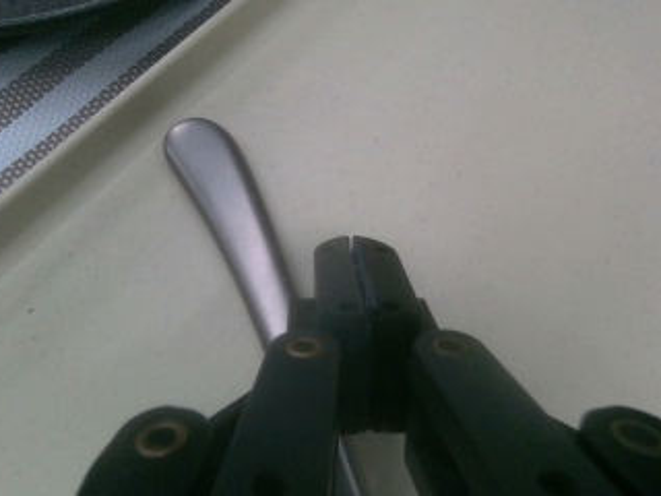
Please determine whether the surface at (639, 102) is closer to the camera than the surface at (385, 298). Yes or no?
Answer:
no
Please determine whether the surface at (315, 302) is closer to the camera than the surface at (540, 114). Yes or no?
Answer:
yes
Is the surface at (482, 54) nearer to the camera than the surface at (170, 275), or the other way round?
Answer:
surface at (170, 275)
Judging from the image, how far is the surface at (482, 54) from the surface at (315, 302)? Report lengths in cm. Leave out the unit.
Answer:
10.6
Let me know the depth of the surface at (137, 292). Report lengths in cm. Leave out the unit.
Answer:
11.1
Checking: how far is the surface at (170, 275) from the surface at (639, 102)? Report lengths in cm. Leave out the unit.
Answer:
14.8
